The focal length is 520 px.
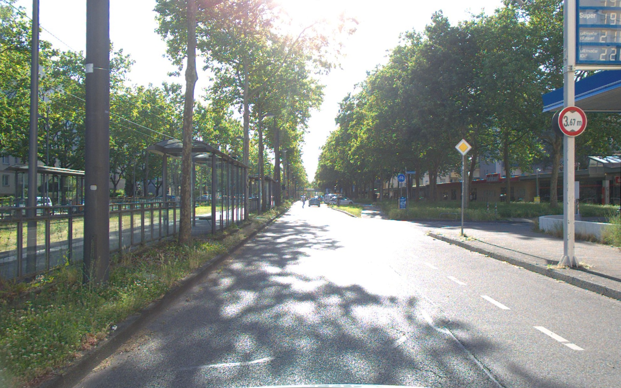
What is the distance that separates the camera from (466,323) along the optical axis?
6.45 m

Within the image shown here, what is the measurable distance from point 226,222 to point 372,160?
42.5m

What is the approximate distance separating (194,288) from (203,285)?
39 cm

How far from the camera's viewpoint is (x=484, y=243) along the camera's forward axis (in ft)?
50.6

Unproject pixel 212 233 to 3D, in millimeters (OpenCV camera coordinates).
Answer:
(-3145, 1248, 15940)

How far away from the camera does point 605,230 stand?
15125mm

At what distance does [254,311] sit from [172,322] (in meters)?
1.15

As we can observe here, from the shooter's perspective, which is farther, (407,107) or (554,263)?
(407,107)

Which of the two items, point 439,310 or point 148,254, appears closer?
point 439,310

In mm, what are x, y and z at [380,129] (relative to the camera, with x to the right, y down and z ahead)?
(6290, -5683, 50483)

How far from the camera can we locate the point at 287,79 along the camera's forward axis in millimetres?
33152

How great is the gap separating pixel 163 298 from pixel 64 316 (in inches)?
63.9

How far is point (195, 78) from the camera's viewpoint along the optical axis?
40.9ft

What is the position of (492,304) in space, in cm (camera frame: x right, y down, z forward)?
(260, 159, 767)

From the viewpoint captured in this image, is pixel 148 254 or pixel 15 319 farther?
pixel 148 254

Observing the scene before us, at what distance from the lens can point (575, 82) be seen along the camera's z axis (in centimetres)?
1901

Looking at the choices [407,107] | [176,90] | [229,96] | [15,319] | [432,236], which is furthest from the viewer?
[176,90]

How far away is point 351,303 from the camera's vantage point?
7.69m

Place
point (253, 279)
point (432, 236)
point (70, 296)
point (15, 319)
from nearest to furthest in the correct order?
point (15, 319) < point (70, 296) < point (253, 279) < point (432, 236)

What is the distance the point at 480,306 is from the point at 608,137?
39.7m

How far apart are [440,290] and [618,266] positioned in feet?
14.3

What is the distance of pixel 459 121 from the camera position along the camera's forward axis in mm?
37581

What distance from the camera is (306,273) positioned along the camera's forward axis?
1065 cm
